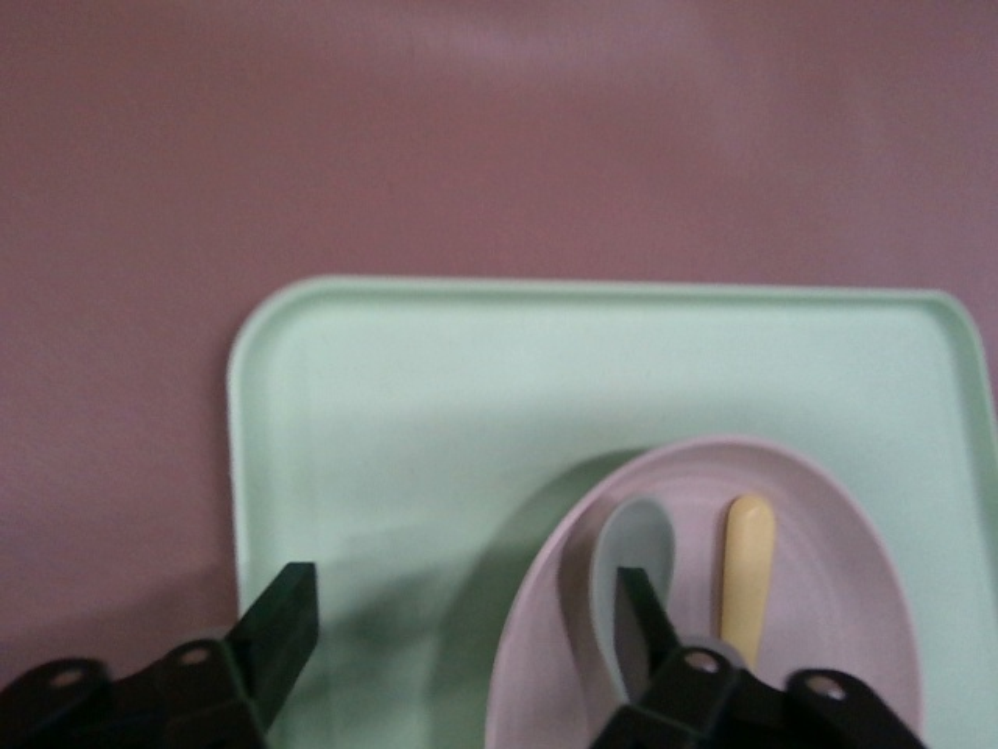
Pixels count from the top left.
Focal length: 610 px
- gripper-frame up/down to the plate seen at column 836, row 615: 0.044 m down
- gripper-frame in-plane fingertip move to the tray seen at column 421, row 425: 0.018 m to the left / 0.043 m up
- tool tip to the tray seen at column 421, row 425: 0.068 m
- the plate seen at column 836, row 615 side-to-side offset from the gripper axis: 0.150 m to the right
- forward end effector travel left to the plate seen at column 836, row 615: 0.084 m
